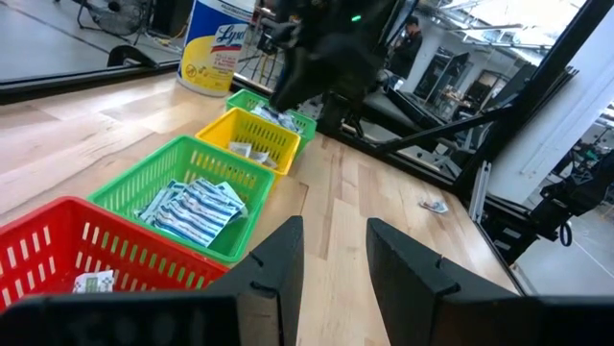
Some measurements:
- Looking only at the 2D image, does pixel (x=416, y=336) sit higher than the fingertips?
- No.
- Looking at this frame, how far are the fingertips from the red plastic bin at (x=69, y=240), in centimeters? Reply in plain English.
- Around 21.1 cm, I'd say.
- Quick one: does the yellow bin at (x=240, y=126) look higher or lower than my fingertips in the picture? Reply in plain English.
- In the picture, the yellow bin at (x=240, y=126) appears higher than the fingertips.
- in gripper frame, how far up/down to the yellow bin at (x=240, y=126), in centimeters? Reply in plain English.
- The gripper should go 4.0 cm down.
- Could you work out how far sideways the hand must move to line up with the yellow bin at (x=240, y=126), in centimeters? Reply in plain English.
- Probably 12.3 cm to the left.
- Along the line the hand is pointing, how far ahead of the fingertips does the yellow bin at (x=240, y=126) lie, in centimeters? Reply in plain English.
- 39.9 cm in the pointing direction.
